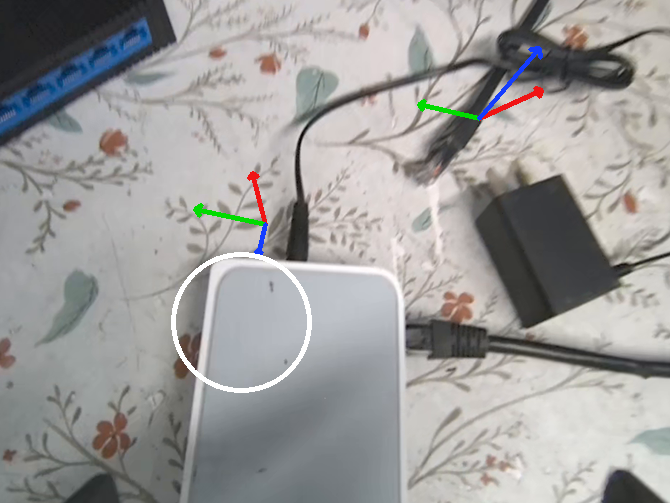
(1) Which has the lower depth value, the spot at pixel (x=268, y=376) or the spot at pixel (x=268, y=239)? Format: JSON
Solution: {"result": "spot at pixel (x=268, y=376)"}
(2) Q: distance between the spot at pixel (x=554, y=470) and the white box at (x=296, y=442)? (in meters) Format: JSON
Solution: {"result_m": 0.101}
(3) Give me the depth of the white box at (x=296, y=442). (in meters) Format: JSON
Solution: {"result_m": 0.160}
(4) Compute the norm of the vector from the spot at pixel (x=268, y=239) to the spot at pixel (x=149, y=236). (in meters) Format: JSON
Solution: {"result_m": 0.047}
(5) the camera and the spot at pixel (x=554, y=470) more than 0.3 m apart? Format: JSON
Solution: {"result": false}
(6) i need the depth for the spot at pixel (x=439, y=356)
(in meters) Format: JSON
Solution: {"result_m": 0.180}
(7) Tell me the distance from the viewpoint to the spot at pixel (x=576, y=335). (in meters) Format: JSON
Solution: {"result_m": 0.201}
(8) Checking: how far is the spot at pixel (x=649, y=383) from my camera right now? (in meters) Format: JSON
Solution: {"result_m": 0.197}
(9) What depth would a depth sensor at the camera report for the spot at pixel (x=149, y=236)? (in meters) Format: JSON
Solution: {"result_m": 0.199}
